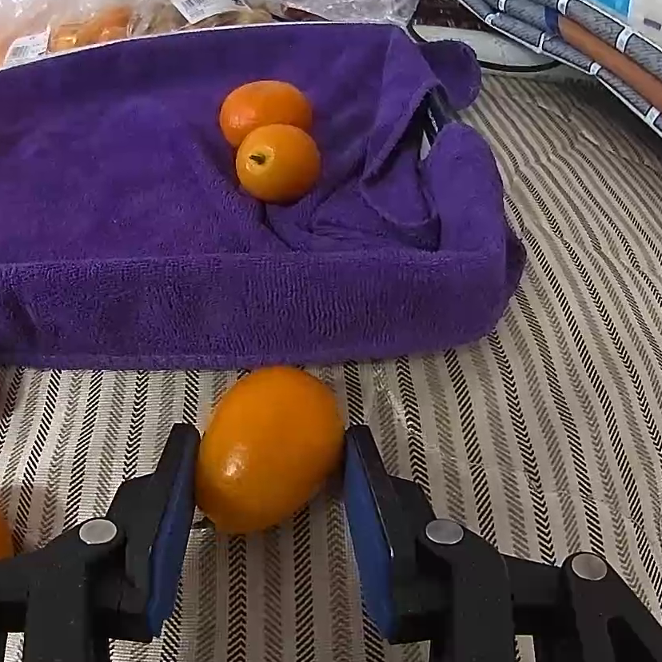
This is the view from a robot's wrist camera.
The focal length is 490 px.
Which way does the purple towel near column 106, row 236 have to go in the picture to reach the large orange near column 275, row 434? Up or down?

down

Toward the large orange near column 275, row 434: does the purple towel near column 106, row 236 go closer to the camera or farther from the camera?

closer

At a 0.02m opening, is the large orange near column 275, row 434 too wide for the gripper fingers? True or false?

True.

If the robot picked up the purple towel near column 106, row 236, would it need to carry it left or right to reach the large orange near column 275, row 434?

right

